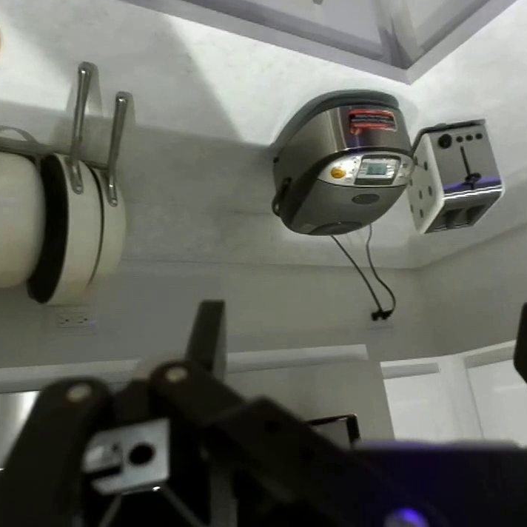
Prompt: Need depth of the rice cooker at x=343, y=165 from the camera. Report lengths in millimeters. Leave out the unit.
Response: 994

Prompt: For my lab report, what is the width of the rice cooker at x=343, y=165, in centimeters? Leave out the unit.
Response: 29.4

